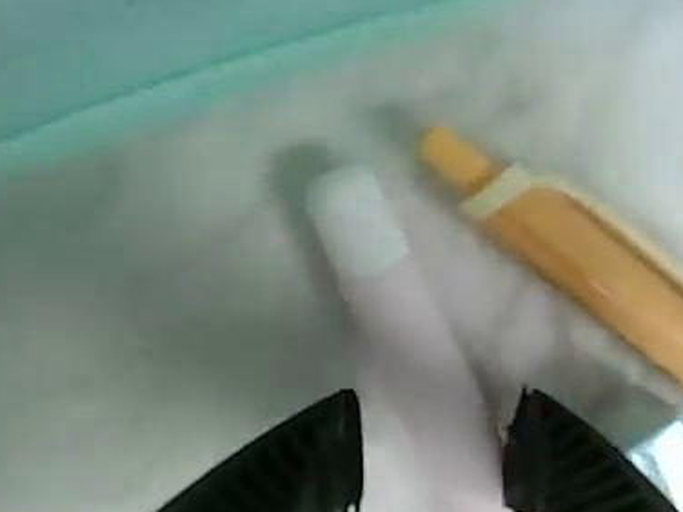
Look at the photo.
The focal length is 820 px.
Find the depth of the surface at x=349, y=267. That's 14.7 centimeters.
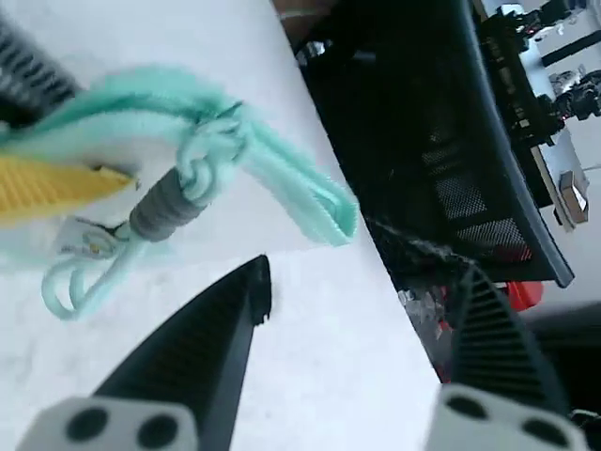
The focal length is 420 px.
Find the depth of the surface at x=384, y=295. That's 54.9 centimeters.
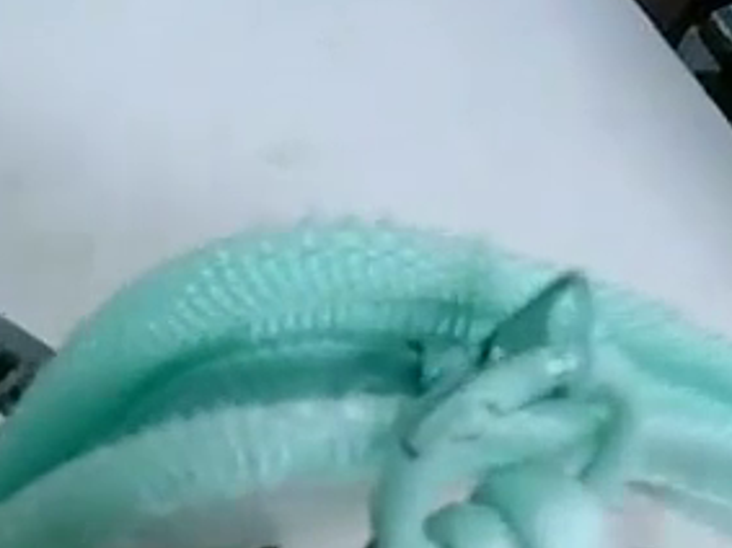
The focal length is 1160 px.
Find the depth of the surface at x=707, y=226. That's 47.4 centimeters.
